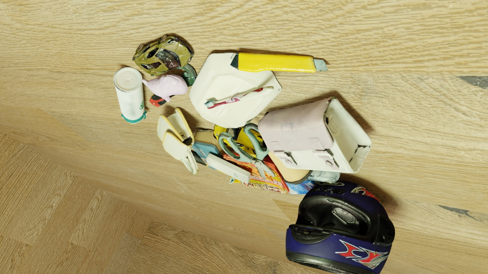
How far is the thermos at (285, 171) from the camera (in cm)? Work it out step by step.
Edges: (268, 154), (310, 173)
Actual size across the view ~ 11.5 cm
Size in the image = sqrt((310 - 268)**2 + (173 - 154)**2) = 46 px
Focal length ~ 350 px
Distance from the camera = focal length * actual size / size in the image = 350 * 11.5 / 46 = 87.5 cm
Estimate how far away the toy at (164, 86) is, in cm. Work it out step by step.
Edges: (142, 80), (187, 90)
Actual size across the view ~ 10.4 cm
Size in the image = sqrt((187 - 142)**2 + (90 - 80)**2) = 46 px
Distance from the camera = focal length * actual size / size in the image = 350 * 10.4 / 46 = 79.1 cm
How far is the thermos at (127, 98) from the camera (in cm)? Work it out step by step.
Edges: (124, 67), (138, 122)
Actual size across the view ~ 15.1 cm
Size in the image = sqrt((138 - 124)**2 + (122 - 67)**2) = 57 px
Distance from the camera = focal length * actual size / size in the image = 350 * 15.1 / 57 = 92.7 cm
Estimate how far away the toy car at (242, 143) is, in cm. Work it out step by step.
Edges: (214, 126), (267, 153)
Actual size across the view ~ 15.2 cm
Size in the image = sqrt((267 - 214)**2 + (153 - 126)**2) = 59 px
Distance from the camera = focal length * actual size / size in the image = 350 * 15.2 / 59 = 90.2 cm
